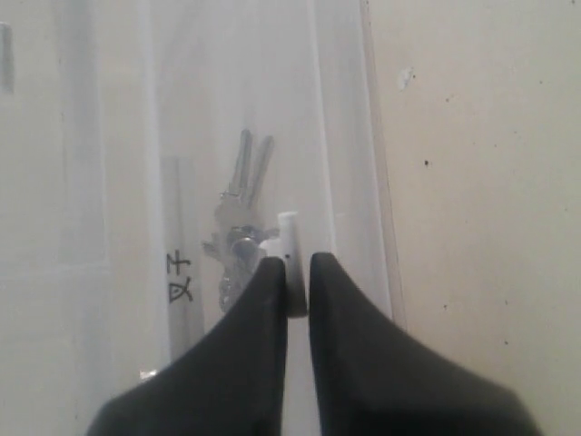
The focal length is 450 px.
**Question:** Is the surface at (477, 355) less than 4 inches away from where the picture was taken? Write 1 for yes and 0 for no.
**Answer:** 0

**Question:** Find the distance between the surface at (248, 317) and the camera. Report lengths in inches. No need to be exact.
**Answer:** roughly 3 inches

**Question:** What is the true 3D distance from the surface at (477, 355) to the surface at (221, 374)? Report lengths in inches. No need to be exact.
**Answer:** roughly 6 inches

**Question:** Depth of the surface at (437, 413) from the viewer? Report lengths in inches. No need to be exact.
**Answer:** roughly 2 inches

